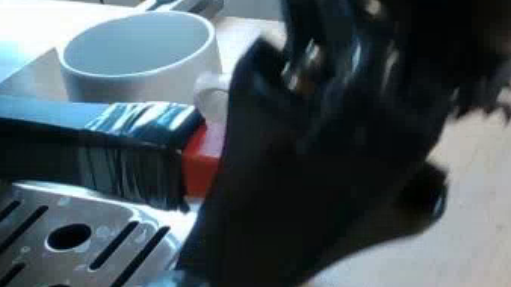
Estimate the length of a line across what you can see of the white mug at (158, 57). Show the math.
Physical size ≈ 8.2 cm
Edges: (59, 57), (218, 57)
Size in pixels = 218 - 59 = 159 px
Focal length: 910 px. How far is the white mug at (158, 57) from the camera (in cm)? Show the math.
Distance = focal length * physical size / size in pixels = 910 * 8.2 / 159 = 46.9 cm
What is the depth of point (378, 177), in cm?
21.6
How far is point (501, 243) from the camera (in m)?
0.459
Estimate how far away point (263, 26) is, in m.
0.713
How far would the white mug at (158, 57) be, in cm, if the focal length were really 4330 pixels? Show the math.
Distance = focal length * physical size / size in pixels = 4330 * 8.2 / 159 = 223.3 cm
